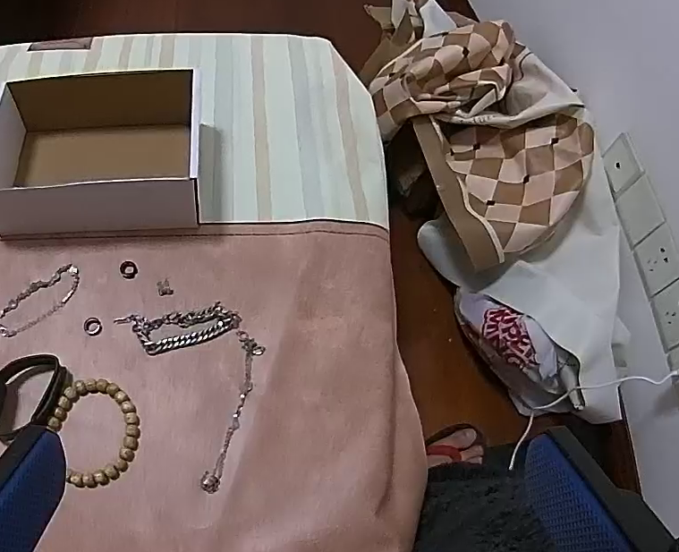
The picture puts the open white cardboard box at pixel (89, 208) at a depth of 390 mm.
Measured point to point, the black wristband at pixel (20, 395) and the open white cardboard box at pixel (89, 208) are 154 mm apart.
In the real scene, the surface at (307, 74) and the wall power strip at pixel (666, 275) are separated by 602 mm, point to point.
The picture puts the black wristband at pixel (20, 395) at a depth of 352 mm.
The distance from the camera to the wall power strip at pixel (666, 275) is 733 mm.
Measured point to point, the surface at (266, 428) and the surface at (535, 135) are 672 mm apart.
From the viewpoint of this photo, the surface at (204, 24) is 1189 mm away.
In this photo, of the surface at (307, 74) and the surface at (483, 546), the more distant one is the surface at (307, 74).
